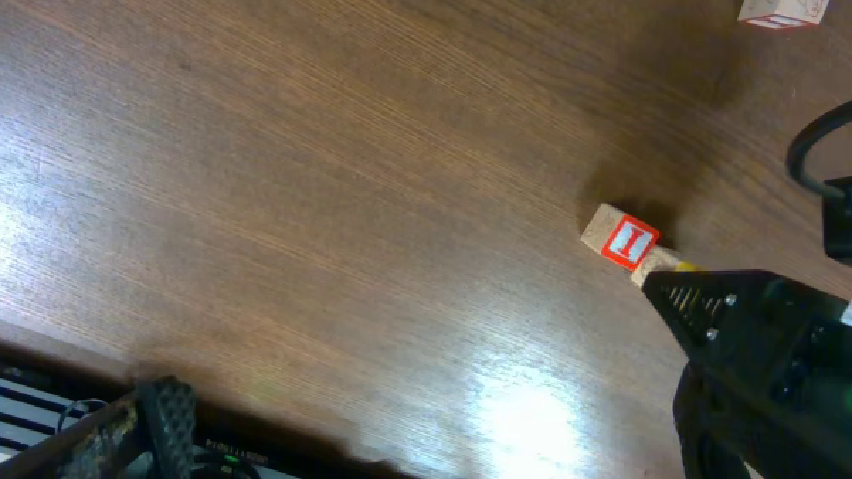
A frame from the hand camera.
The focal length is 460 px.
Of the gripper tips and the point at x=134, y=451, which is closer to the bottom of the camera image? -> the point at x=134, y=451
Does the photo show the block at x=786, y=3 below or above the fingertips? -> above
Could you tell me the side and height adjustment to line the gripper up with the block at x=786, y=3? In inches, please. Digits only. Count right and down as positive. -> (+8.1, -3.0)
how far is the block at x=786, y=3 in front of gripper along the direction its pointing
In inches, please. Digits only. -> 8.6
